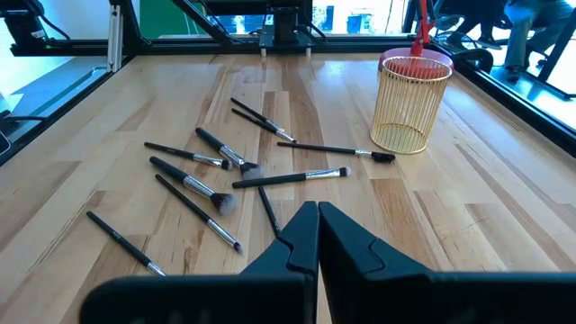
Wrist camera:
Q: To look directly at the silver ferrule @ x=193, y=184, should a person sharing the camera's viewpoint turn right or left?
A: Left.
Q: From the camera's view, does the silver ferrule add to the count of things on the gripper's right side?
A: No.
